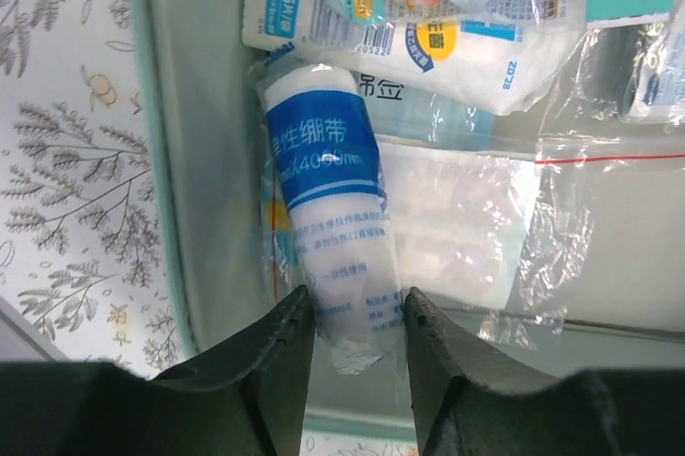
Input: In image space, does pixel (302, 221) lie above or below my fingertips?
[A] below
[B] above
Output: [B]
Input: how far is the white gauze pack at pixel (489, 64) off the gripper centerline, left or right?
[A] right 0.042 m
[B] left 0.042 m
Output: [A]
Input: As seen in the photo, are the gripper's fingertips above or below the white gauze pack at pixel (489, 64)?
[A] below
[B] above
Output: [A]
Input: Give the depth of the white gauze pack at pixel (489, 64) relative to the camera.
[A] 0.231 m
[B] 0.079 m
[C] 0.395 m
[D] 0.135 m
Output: [D]
